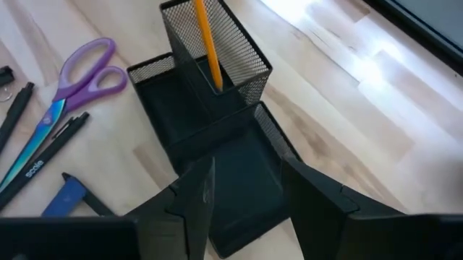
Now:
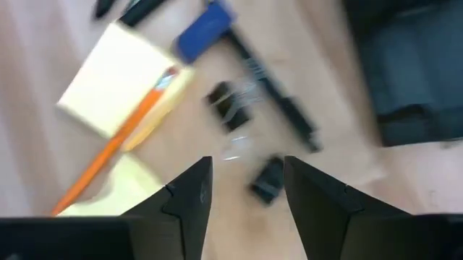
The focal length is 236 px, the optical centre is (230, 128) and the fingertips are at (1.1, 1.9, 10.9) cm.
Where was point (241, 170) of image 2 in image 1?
out of view
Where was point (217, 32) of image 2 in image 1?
[78, 196]
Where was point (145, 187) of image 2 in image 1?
out of view
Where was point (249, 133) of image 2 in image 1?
out of view
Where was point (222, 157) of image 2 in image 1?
out of view
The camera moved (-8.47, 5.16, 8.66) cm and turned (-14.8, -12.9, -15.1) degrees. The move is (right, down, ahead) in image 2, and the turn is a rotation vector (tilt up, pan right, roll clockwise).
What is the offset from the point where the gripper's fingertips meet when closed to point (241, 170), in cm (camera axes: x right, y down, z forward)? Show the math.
Same point in image 1: out of view, so can't triangulate
Depth by eye ≈ 16.8 cm
Right of the camera = (x − centre x) × depth / focal length = (241 − 230) × 16.8 / 236 = 0.8 cm
Down from the camera = (y − centre y) × depth / focal length = (170 − 128) × 16.8 / 236 = 3.0 cm
Offset = (right, down, depth) − fingertips = (0.8, 3.0, 16.8) − (1.1, 1.9, 10.9) = (-0.3, 1.1, 5.9) cm
Would the fingertips close on that exact spot? no
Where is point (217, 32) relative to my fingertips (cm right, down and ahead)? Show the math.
Same point in image 1: (78, 196)
Lens distortion: small
Without the rotation = (78, 196) rotated by (14.8, 12.9, 15.1) degrees = (143, 100)
Shift in x = 143 − 217 = -74 px
Pixels from centre = 143 − 230 = -87 px
Depth = (focal length × move right − pixels from centre × move ahead) / shift = (236 × (-8.47) − (-87) × 8.66) / (-74) = (-1998.92 − (-753.42)) / (-74) = -1245.5 / (-74) = 16.8 cm
Right of the camera = (x − centre x) × depth / focal length = (217 − 230) × 16.8 / 236 = -0.9 cm
Down from the camera = (y − centre y) × depth / focal length = (32 − 128) × 16.8 / 236 = -6.8 cm
Offset = (right, down, depth) − fingertips = (-0.9, -6.8, 16.8) − (1.1, 1.9, 10.9) = (-2.0, -8.7, 5.9) cm
Would the fingertips close on that exact spot? no
